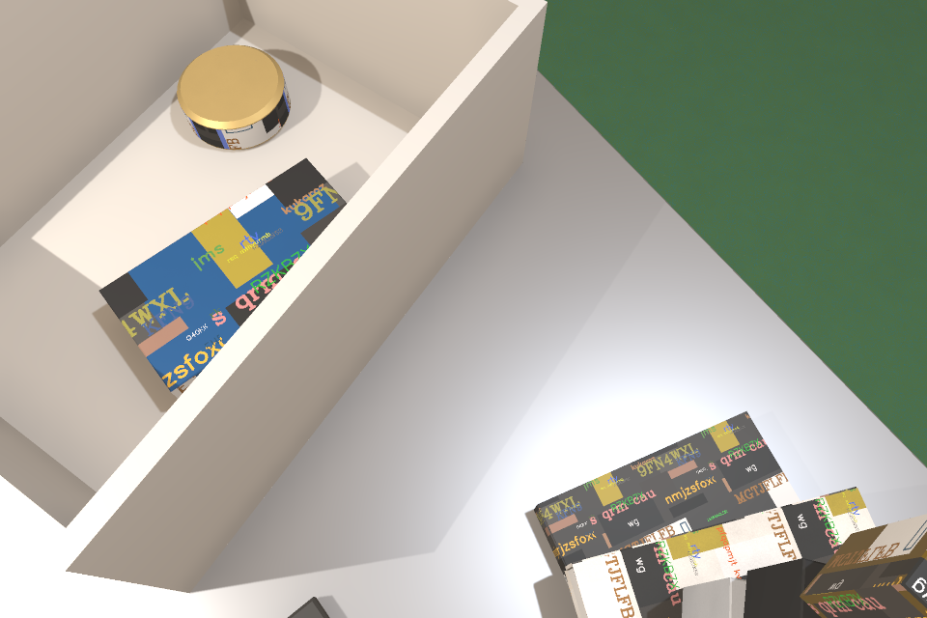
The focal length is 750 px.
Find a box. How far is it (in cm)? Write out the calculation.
Position in the image: (220, 273)
Opposite edges: (137, 345), (342, 199)
Span in the image = √((342 - 137)² + (345 - 199)²) = 252 px
Real span ≈ 17.3 cm
Depth = focal length · real span / span in the image = 750 · 17.3 / 252 = 51.5 cm
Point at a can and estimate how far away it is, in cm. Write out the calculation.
Position in the image: (234, 97)
Opposite edges: (211, 49), (259, 144)
Span in the image = √((259 - 211)² + (144 - 49)²) = 106 px
Real span ≈ 8.8 cm
Depth = focal length · real span / span in the image = 750 · 8.8 / 106 = 62.3 cm
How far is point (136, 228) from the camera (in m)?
0.581
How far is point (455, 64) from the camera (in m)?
0.541
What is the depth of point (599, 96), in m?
1.657
